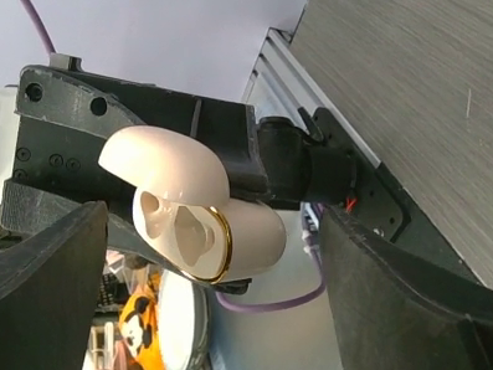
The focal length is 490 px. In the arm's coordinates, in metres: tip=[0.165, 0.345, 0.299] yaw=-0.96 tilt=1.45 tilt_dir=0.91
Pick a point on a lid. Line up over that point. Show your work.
Lid: at (162, 162)
Going straight down, the gripper lands at: (211, 214)
Offset right in the picture: about 0.019 m (as if seen from straight overhead; perspective puts the point's pixel left of the landing spot)
Offset up in the picture: about 0.008 m
Picture right, in the arm's axes = (cos(yaw), sin(yaw)) = (cos(-0.96), sin(-0.96)) = (0.574, -0.819)
Picture up, in the arm's axes = (-sin(yaw), cos(yaw)) = (0.819, 0.574)
Move = offset right * picture right + offset up * picture up = 0.019 * (0.574, -0.819) + 0.008 * (0.819, 0.574) = (0.017, -0.011) m
Target = tip + move = (0.165, 0.345) + (0.017, -0.011) = (0.182, 0.334) m
Distance to move = sqrt(0.017^2 + (-0.011)^2) = 0.02025 m
Lined up to begin with (within 0.02 m)? 0.02025 >= 0.02, so no
